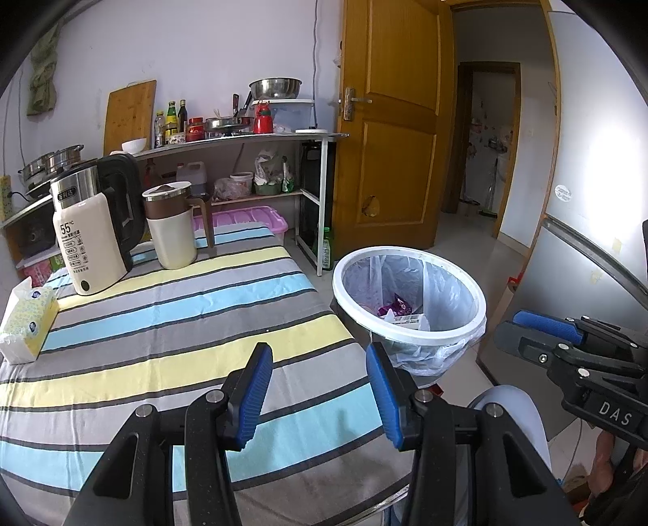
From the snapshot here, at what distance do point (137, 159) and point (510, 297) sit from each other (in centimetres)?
167.0

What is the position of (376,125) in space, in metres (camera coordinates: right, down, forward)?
(0.289, -0.823, 1.094)

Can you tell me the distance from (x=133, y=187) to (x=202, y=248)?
18.7cm

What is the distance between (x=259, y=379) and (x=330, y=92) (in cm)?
163.5

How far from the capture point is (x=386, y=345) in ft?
0.957

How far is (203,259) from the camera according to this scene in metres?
0.405

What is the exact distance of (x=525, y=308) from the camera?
60.1 centimetres

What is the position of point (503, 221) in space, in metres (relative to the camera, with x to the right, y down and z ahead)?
(1.887, -0.635, 2.006)

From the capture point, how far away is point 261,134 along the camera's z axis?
0.846 m

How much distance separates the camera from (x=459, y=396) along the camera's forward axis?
71.6 cm

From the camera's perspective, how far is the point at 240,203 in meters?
1.251

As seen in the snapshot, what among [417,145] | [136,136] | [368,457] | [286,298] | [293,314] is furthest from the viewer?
[417,145]

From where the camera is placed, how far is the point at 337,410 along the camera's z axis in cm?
19.3

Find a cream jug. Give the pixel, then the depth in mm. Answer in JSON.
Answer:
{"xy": [174, 231], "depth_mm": 340}

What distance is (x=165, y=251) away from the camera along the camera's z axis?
352 mm

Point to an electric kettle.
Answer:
[93, 235]

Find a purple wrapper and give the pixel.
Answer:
(398, 308)

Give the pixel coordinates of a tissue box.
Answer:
[26, 324]

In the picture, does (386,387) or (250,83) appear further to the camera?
(250,83)

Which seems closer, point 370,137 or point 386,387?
point 386,387

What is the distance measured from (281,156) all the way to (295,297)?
1173 mm

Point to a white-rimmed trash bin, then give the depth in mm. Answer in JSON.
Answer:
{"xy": [339, 291], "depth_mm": 332}

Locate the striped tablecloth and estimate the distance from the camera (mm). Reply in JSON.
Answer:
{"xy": [182, 320], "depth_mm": 274}
